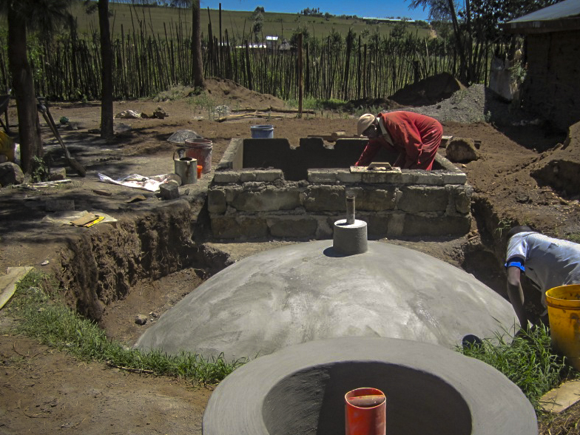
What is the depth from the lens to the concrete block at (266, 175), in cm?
733.6
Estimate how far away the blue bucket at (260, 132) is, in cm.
1045.3
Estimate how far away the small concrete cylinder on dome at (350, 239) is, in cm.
515.6
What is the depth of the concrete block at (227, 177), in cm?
734.4
